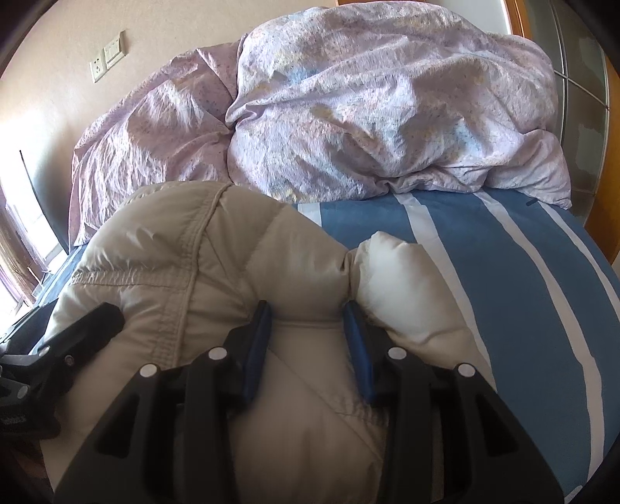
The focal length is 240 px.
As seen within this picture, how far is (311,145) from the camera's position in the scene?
10.49 inches

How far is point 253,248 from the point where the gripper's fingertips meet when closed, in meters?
0.051

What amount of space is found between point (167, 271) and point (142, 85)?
0.451 m

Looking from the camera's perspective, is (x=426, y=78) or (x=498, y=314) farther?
(x=426, y=78)

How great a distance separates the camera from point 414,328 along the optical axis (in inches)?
3.68

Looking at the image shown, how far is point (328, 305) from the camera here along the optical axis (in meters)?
0.122

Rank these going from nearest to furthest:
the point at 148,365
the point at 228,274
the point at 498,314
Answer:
the point at 148,365 < the point at 228,274 < the point at 498,314

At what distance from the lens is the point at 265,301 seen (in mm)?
119

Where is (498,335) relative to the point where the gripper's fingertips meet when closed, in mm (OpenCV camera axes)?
(147, 28, 4)

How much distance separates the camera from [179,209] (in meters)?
0.129

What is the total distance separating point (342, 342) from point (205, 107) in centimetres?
38.8

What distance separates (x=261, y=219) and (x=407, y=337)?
0.102 metres

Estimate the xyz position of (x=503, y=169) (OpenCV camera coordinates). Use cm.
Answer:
(28.4, -12.2, 24.5)

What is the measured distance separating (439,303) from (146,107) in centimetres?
51.2

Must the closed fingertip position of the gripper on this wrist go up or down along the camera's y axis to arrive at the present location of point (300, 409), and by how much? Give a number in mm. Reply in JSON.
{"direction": "down", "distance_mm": 25}

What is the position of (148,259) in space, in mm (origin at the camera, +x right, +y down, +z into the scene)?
(-89, 4, 109)

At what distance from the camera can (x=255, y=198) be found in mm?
145

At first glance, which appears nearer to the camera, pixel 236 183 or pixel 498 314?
pixel 498 314

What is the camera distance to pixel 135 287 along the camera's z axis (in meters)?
0.101

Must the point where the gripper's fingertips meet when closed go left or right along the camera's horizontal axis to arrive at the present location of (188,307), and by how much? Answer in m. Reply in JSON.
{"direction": "left", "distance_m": 0.059}

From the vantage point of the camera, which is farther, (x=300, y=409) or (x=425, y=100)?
(x=425, y=100)

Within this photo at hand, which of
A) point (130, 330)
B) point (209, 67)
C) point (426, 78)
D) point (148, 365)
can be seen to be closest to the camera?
point (148, 365)

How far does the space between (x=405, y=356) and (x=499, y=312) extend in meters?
0.146

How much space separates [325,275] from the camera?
0.122 metres

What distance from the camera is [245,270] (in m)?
0.125

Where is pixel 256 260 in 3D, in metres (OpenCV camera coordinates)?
(-0.028, 0.004, 0.127)

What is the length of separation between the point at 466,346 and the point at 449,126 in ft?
0.895
